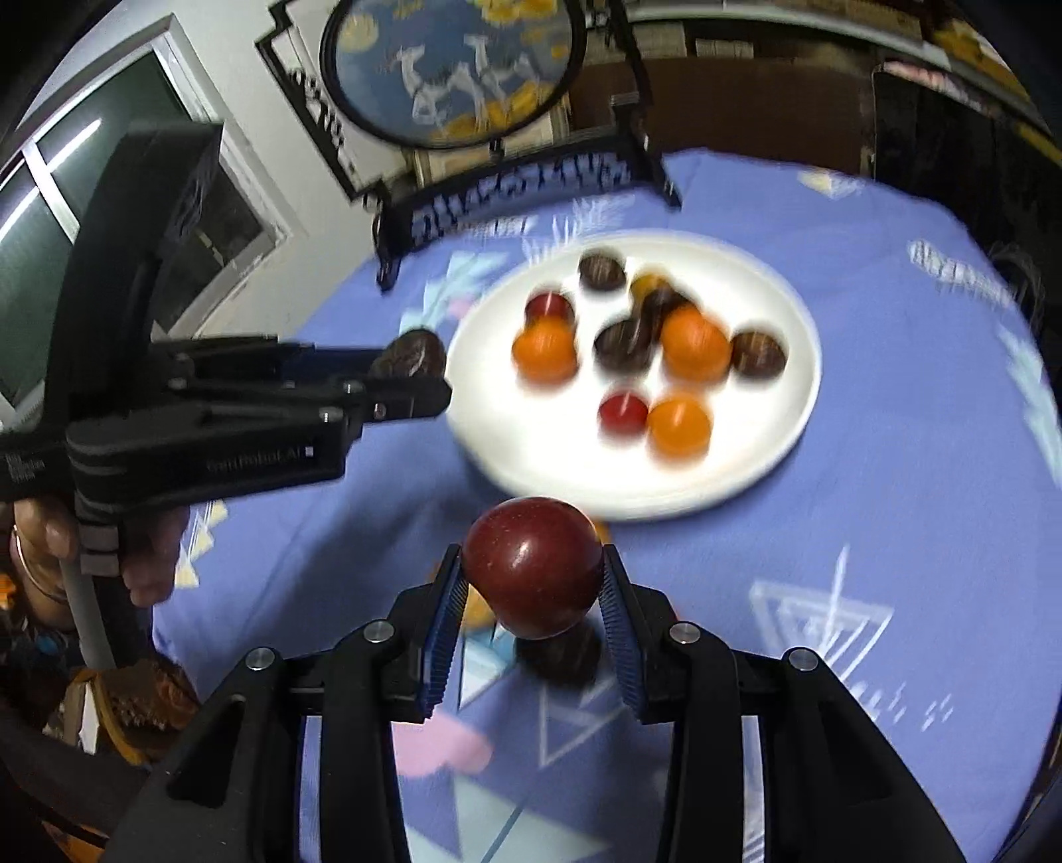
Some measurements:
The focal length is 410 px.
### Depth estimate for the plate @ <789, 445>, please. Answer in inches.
about 7.0 inches

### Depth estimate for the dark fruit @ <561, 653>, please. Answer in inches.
about 6.9 inches

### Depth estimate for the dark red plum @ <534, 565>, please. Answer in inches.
about 3.9 inches

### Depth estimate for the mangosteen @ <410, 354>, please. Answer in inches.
about 6.4 inches

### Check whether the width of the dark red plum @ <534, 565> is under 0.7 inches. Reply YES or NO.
NO

